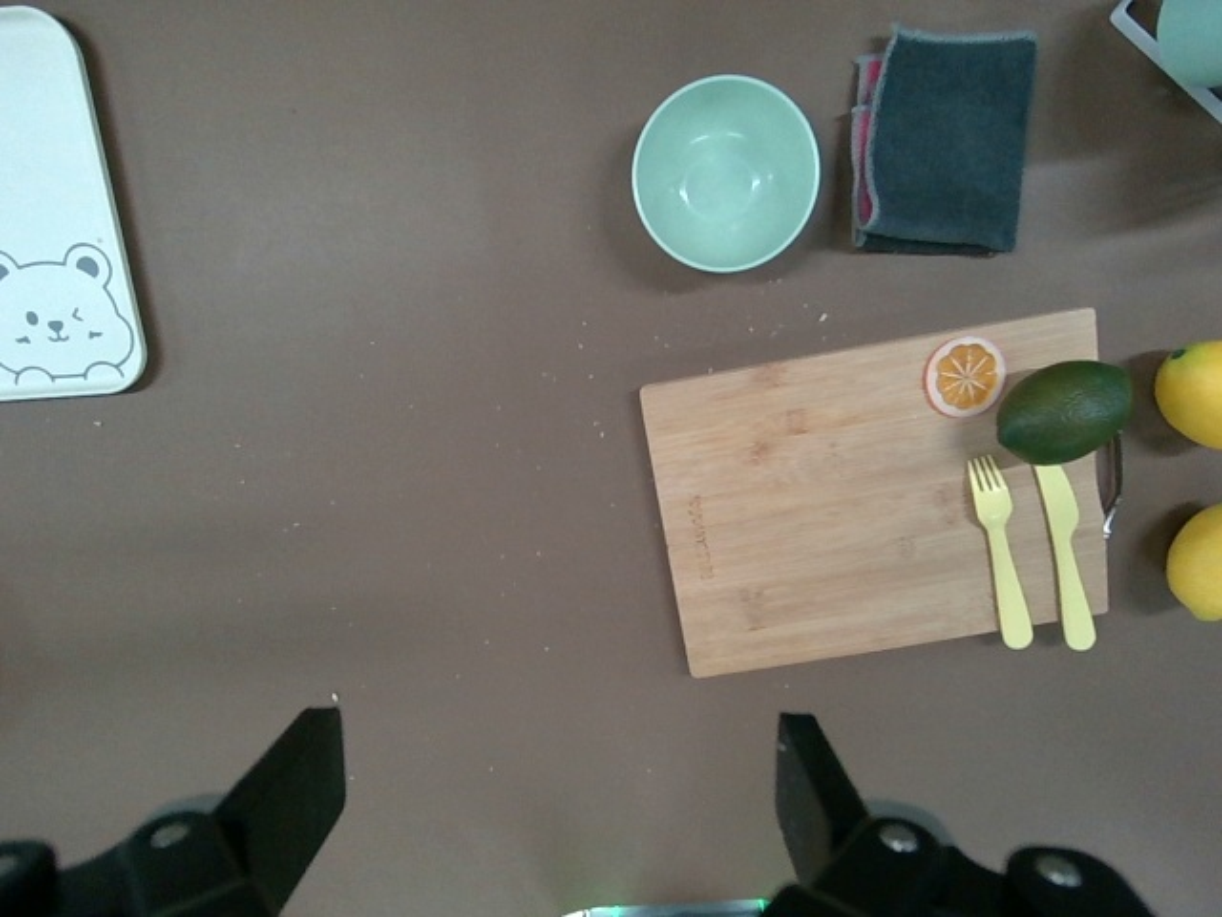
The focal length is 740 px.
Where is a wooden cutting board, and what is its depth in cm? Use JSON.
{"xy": [825, 535], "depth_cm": 56.0}
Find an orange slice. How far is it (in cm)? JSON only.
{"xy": [965, 371], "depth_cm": 52.5}
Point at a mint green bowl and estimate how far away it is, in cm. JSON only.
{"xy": [728, 151], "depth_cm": 50.0}
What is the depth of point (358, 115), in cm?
52.1
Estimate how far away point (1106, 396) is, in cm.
47.1
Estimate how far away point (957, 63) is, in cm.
48.7
